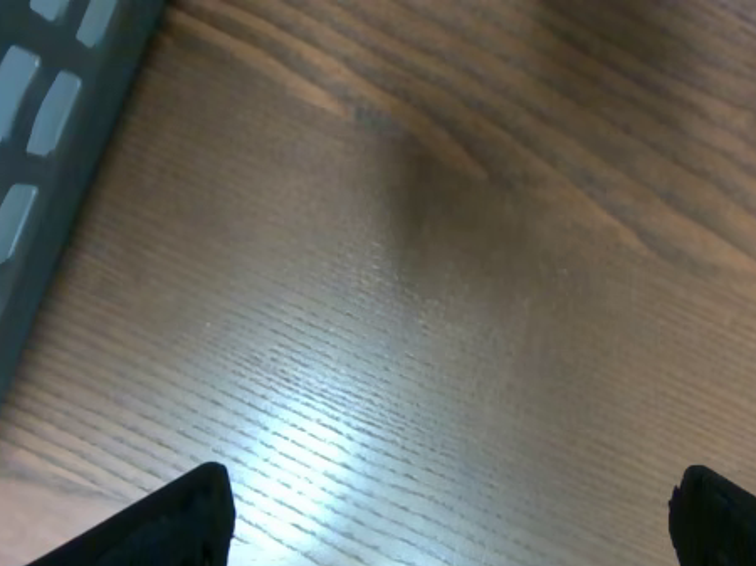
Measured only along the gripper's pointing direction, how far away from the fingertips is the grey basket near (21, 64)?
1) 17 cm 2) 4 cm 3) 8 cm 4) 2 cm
3) 8 cm
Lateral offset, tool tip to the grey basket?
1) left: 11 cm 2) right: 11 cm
1) left: 11 cm
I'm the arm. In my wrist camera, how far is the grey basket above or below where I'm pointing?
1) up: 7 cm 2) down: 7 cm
1) up: 7 cm
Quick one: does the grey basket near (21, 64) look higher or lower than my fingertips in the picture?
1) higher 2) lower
1) higher
